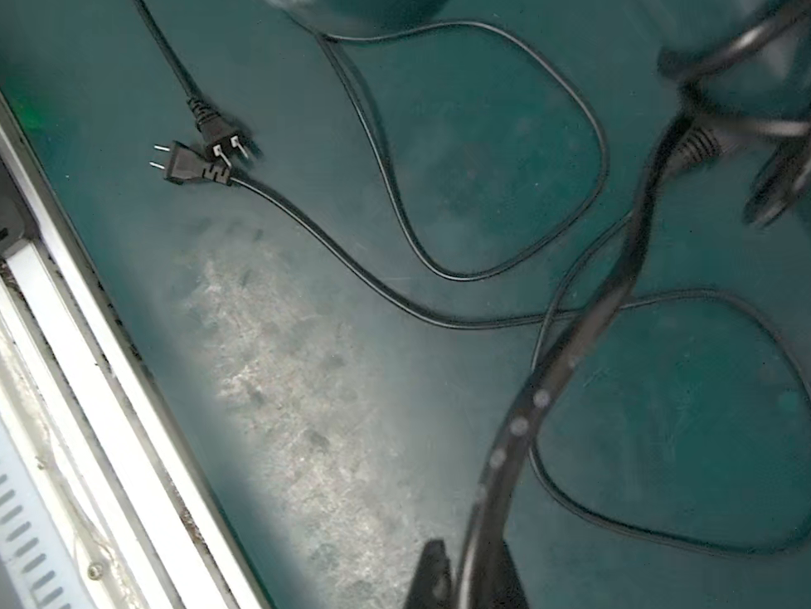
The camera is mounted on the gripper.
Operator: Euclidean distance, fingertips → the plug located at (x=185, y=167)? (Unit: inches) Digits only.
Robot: 14.5
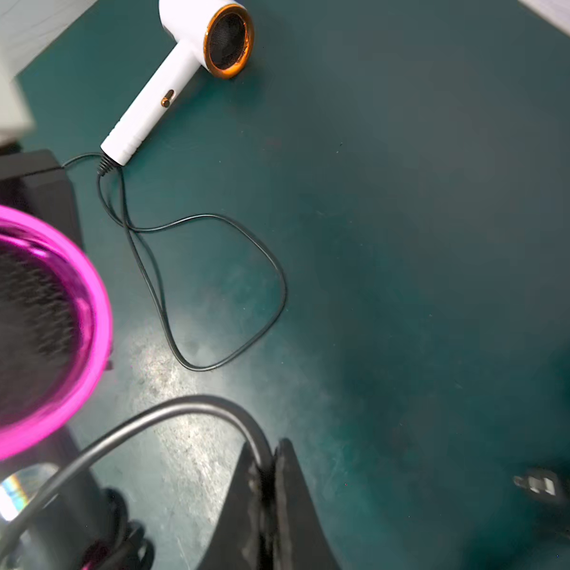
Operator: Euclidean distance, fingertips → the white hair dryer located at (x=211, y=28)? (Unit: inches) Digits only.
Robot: 16.8
